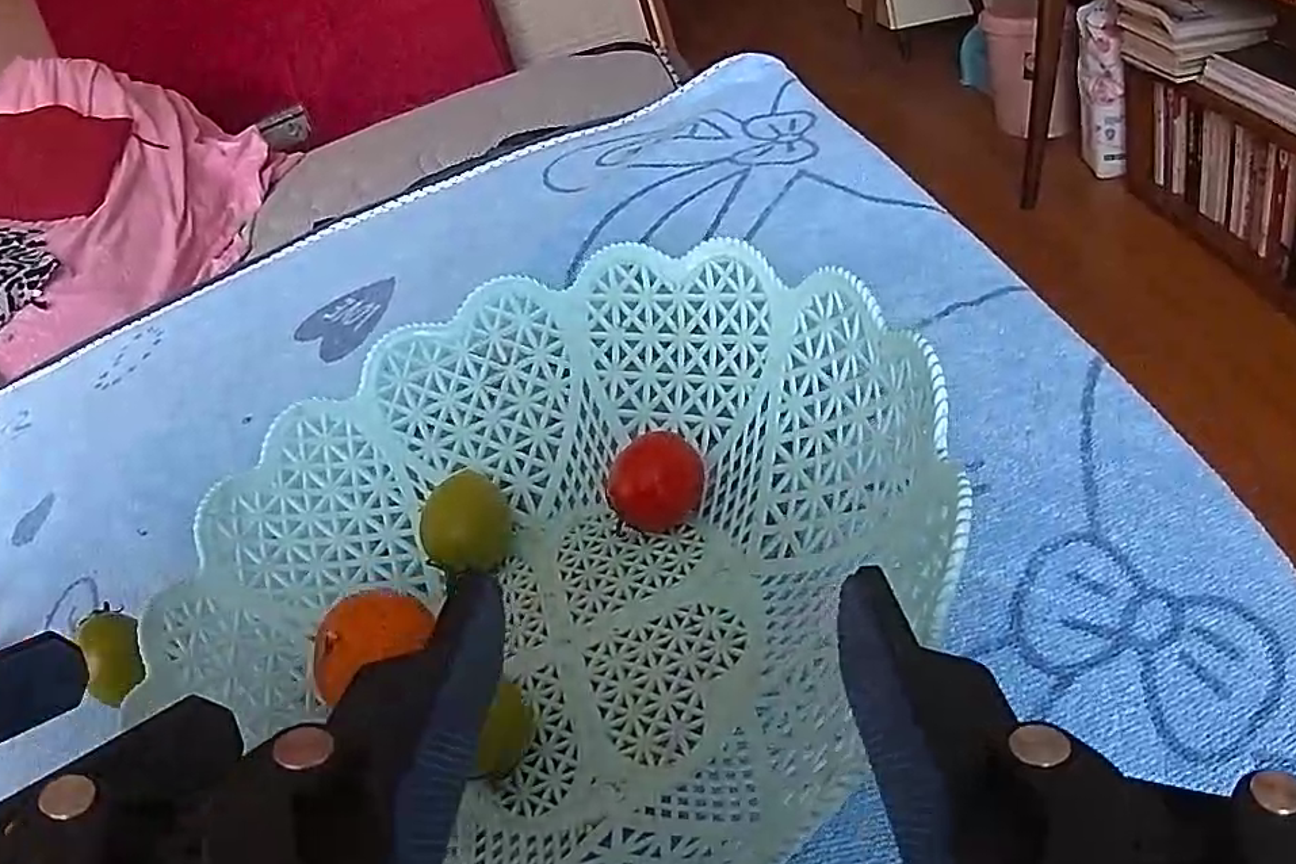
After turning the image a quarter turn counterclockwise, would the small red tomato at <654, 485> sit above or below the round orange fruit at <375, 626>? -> Above.
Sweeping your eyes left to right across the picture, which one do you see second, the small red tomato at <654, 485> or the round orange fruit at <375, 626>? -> The small red tomato.
